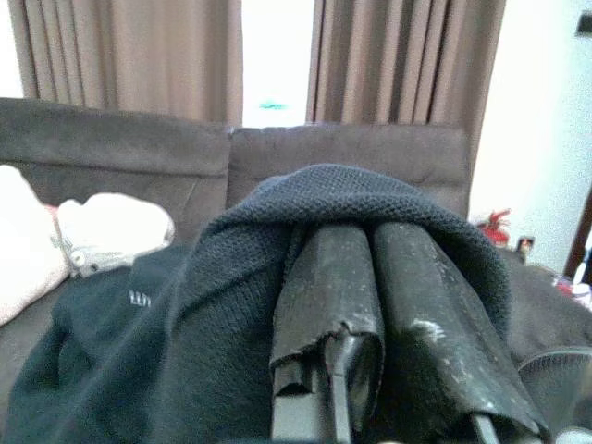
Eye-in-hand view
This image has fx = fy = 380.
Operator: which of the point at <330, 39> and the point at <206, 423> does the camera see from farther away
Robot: the point at <330, 39>
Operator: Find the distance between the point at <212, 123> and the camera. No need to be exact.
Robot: 1.21 metres
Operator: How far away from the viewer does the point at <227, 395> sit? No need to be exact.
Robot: 0.08 metres
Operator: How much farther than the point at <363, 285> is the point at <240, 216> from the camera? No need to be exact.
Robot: 0.02 metres
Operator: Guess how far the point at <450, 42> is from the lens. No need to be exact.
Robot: 1.33 metres
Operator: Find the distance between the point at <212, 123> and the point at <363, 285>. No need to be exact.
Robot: 1.23 metres
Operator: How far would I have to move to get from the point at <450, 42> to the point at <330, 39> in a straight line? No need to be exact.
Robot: 0.43 metres
